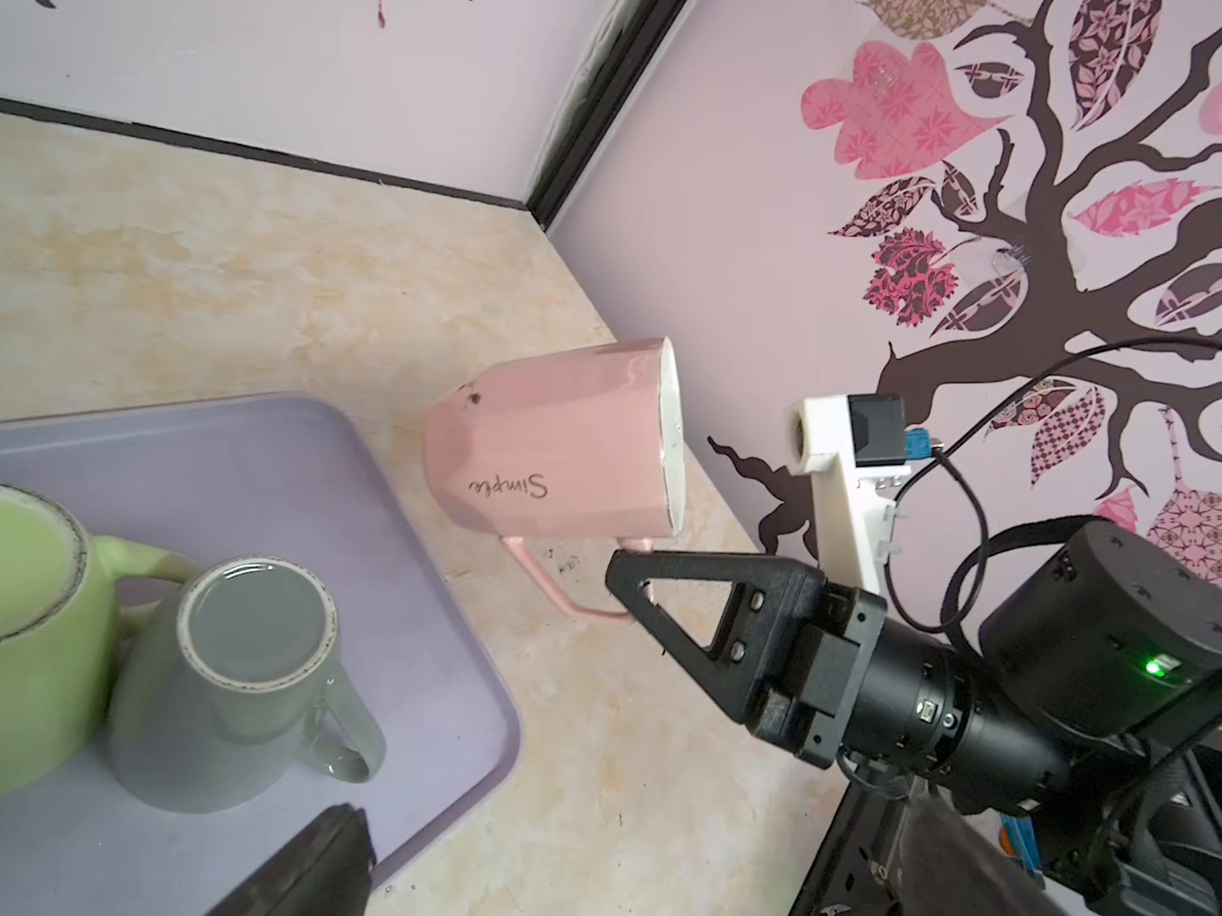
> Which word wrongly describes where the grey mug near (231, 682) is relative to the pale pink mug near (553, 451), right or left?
Right
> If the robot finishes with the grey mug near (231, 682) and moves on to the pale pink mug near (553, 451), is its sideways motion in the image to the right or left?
Right
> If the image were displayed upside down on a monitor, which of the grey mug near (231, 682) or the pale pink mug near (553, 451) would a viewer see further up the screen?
The grey mug
